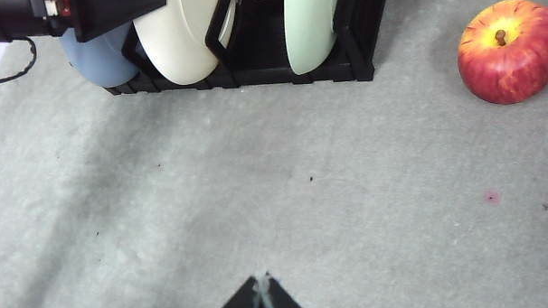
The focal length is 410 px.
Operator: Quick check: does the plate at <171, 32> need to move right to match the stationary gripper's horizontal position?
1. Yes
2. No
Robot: 1
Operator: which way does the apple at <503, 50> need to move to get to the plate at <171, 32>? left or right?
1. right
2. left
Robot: 2
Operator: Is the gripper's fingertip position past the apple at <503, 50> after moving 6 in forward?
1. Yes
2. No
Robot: 2
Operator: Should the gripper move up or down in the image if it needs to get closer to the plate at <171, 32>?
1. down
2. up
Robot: 2
